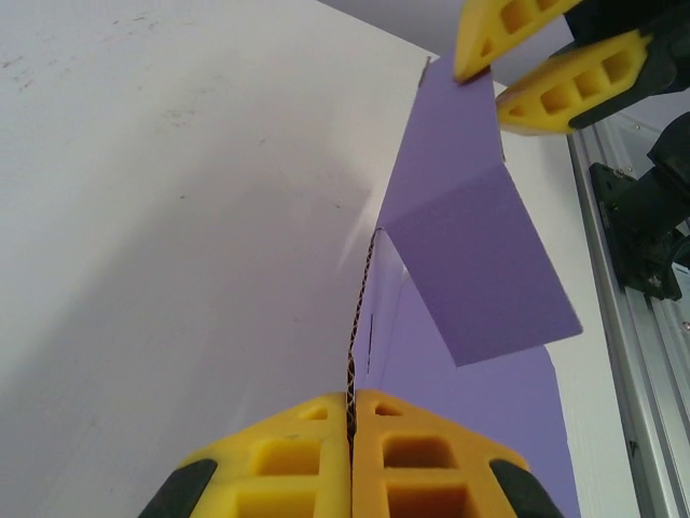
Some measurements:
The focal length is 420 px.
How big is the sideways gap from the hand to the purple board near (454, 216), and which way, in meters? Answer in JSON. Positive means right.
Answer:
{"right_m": 0.03}
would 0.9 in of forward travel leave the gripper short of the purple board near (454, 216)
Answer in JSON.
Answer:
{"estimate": true}
